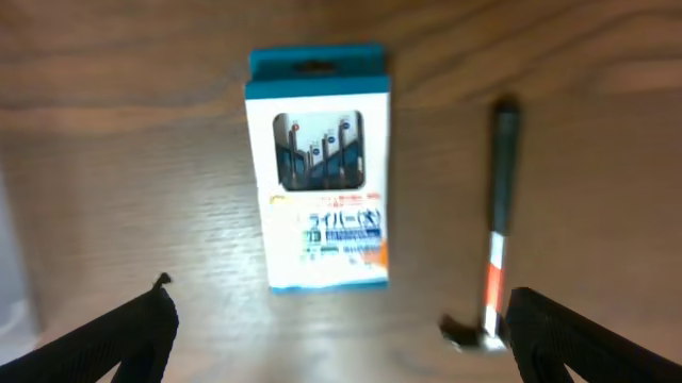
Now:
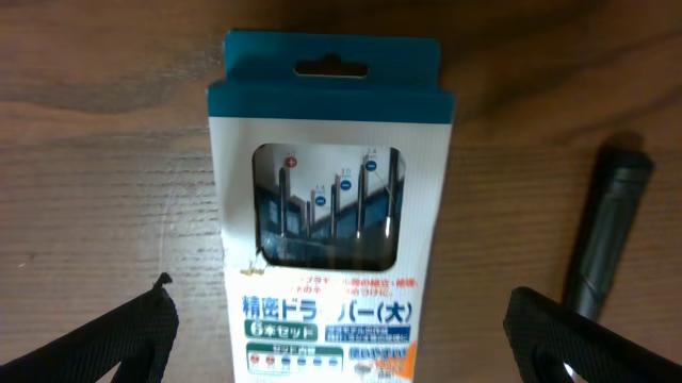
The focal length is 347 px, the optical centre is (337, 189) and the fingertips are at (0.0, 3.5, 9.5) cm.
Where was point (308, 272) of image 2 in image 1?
[311, 193]
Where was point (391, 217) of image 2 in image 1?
[361, 156]
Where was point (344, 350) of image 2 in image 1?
[339, 247]
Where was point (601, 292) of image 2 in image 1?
[507, 199]
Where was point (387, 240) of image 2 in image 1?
[360, 171]
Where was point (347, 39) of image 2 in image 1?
[323, 50]
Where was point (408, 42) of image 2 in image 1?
[360, 48]
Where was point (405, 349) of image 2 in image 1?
[379, 243]
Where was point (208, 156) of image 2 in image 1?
[246, 128]
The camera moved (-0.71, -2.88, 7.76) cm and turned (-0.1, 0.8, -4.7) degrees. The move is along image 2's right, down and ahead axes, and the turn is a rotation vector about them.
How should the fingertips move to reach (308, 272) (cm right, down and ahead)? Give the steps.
In image 1: (311, 193)
Lens distortion: small
Corrected for the turn = (311, 193) rotated by (0.1, -0.8, 4.7) degrees = (306, 190)
Parallax in y = 190 - 272 = -82 px
Pixels from centre = 190 - 189 = 1 px
Depth = (focal length × move down - pixels from centre × move ahead) / parallax = (347 × (-2.88) - 1 × 7.76) / (-82) = (-999.36 - 7.76) / (-82) = -1007.12 / (-82) = 12.3 cm
Right of the camera = (x - centre x) × depth / focal length = (308 - 337) × 12.3 / 347 = -1.0 cm
Down from the camera = (y - centre y) × depth / focal length = (272 - 189) × 12.3 / 347 = 2.9 cm
Offset = (right, down, depth) - fingertips = (-1.0, 2.9, 12.3) - (0.0, 3.5, 9.5) = (-1.0, -0.6, 2.8) cm
Would the fingertips close on that exact spot? no
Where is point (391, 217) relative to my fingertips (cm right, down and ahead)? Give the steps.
In image 1: (361, 156)
Lens distortion: small
Corrected for the turn = (361, 156) rotated by (0.1, -0.8, 4.7) degrees = (359, 157)
Parallax in y = 157 - 217 = -60 px
Pixels from centre = 157 - 189 = -32 px
Depth = (focal length × move down - pixels from centre × move ahead) / parallax = (347 × (-2.88) - (-32) × 7.76) / (-60) = (-999.36 - (-248.32)) / (-60) = -751.04 / (-60) = 12.5 cm
Right of the camera = (x - centre x) × depth / focal length = (391 - 337) × 12.5 / 347 = 1.9 cm
Down from the camera = (y - centre y) × depth / focal length = (217 - 189) × 12.5 / 347 = 1.0 cm
Offset = (right, down, depth) - fingertips = (1.9, 1.0, 12.5) - (0.0, 3.5, 9.5) = (1.9, -2.5, 3.0) cm
Would the fingertips close on that exact spot? no
